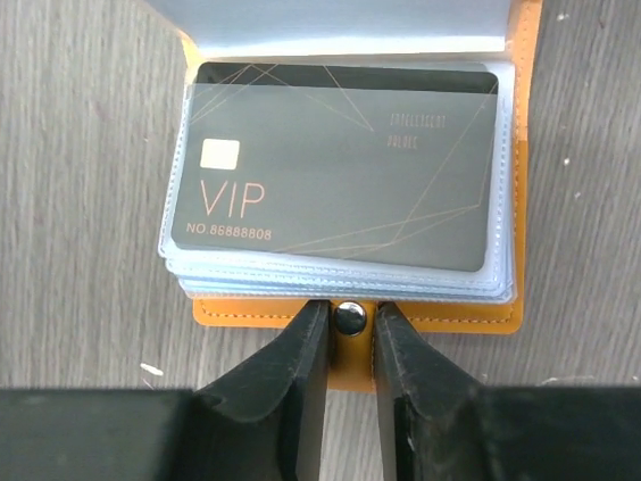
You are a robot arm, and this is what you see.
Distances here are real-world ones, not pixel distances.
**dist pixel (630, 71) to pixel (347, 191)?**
I get 101mm.

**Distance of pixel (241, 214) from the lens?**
About 134mm from the camera.

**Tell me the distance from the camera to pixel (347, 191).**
Its depth is about 129mm.

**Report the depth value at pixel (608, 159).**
About 153mm from the camera.

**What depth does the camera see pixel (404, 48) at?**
The camera is 131mm from pixel (404, 48).

